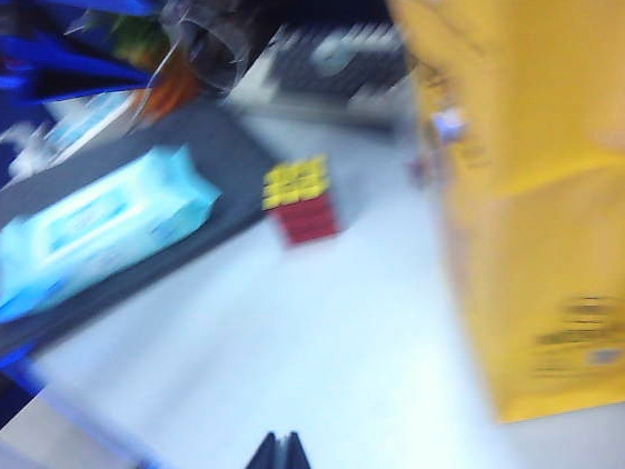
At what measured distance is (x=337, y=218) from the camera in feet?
1.64

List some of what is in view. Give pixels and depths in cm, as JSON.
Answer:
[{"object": "cube", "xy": [301, 198], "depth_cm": 46.6}, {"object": "bag", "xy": [534, 180], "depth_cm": 19.1}]

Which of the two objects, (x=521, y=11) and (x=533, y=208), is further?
(x=533, y=208)

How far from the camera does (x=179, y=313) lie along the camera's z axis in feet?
1.60

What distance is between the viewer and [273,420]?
0.38 metres

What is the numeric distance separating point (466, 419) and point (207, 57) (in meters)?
0.62

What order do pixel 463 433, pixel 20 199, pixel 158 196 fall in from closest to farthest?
pixel 463 433 → pixel 158 196 → pixel 20 199

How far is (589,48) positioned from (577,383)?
0.22 m

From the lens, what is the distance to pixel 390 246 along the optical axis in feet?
1.55

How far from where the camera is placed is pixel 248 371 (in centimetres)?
42.1

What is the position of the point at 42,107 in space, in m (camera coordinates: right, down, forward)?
(-0.409, -0.193, 0.791)

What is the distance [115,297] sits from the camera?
513 mm

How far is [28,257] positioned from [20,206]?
0.17 m

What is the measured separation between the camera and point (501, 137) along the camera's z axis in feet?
0.58

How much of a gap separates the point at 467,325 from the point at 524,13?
246mm

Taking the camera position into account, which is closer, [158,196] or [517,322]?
[517,322]

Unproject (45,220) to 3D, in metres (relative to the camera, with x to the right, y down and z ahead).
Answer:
(-0.278, -0.014, 0.540)

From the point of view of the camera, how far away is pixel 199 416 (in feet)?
1.33
